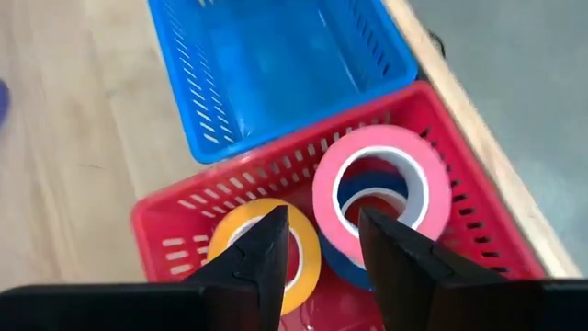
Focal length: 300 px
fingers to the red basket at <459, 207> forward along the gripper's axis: 30 millimetres
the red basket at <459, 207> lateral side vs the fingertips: right
